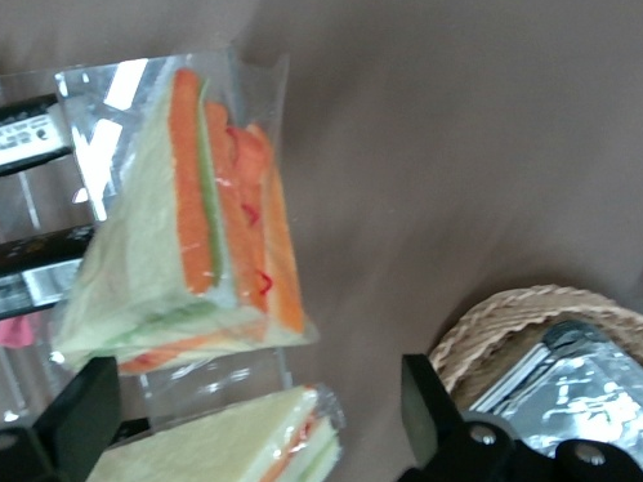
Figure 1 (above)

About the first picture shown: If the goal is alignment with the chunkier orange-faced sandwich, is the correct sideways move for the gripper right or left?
Left

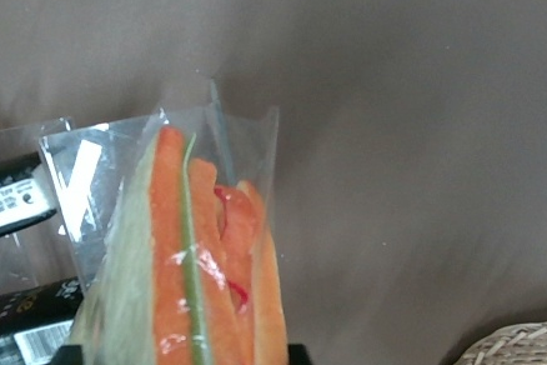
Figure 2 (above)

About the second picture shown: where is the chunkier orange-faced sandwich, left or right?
Left

